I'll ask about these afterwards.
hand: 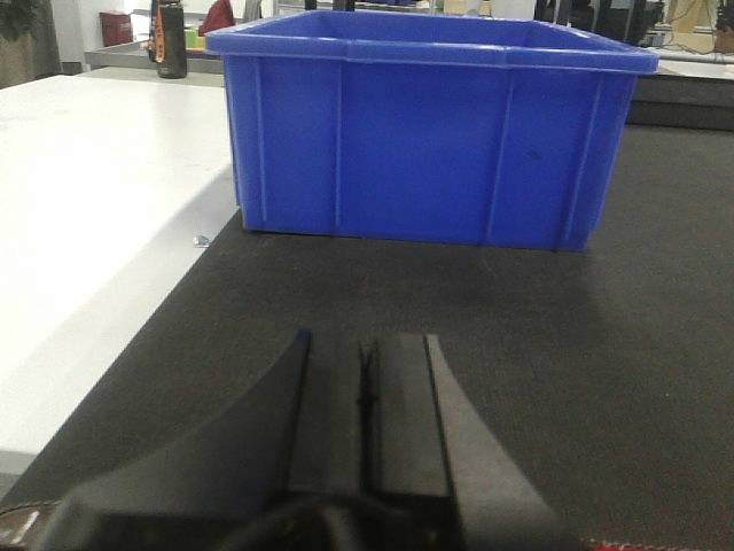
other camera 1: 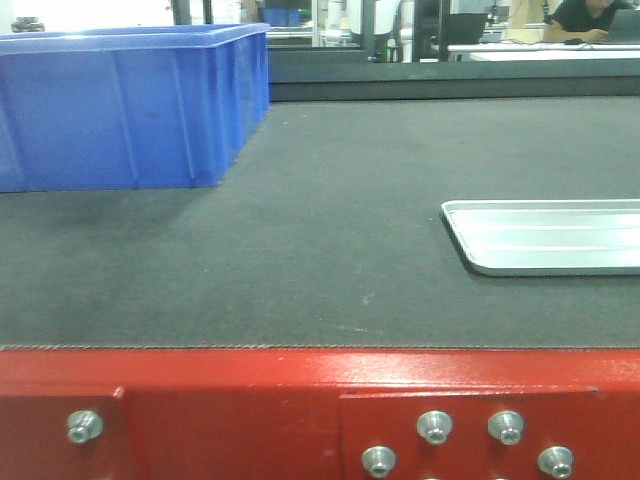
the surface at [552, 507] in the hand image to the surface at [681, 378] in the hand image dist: 14.7 centimeters.
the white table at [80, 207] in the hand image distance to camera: 62.6 centimeters.
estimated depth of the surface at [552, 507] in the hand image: 25.8 centimeters.
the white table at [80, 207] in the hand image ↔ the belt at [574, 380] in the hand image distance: 53.0 centimeters.
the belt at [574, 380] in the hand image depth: 34.4 centimeters.
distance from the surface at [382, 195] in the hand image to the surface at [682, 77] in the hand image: 77.2 centimeters.
